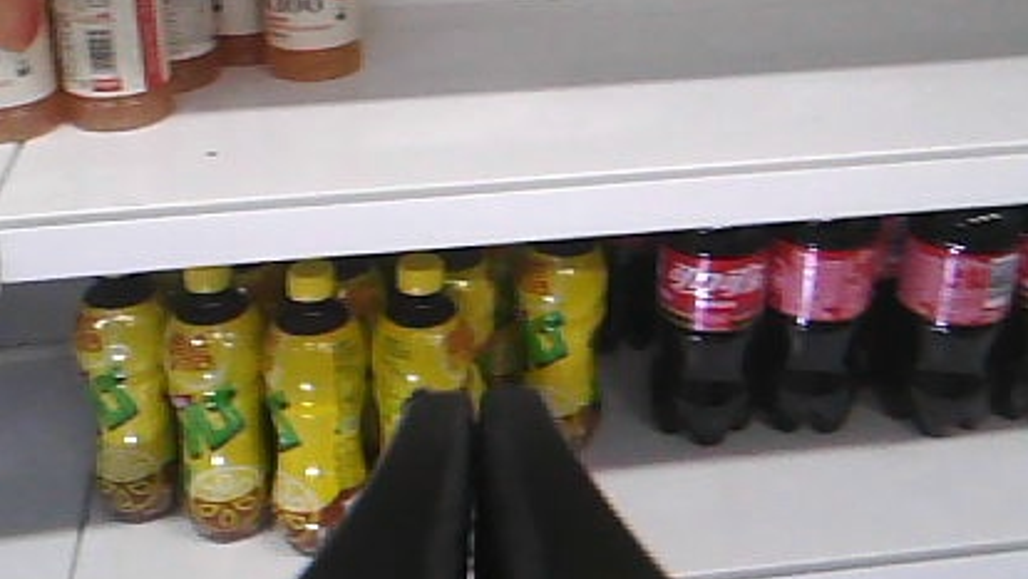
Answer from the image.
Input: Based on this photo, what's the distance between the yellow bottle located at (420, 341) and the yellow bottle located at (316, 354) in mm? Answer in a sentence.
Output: As the crow flies, the yellow bottle located at (420, 341) to the yellow bottle located at (316, 354) is 65 millimetres.
